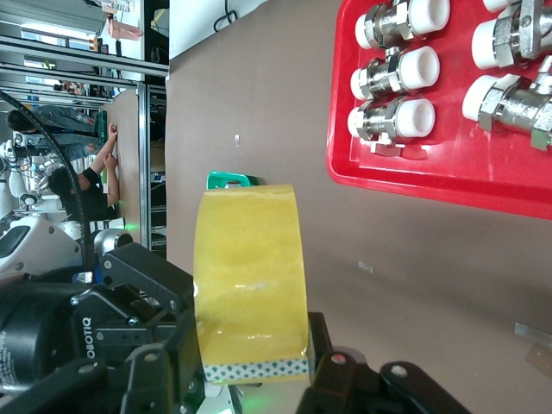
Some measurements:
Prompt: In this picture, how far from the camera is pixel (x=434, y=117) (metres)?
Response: 0.374

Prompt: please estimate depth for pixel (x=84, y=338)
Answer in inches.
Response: 8.5

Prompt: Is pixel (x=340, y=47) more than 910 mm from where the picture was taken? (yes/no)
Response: No

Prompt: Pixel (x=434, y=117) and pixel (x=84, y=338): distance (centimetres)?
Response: 38.9

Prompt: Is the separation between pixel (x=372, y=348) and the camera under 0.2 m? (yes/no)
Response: No

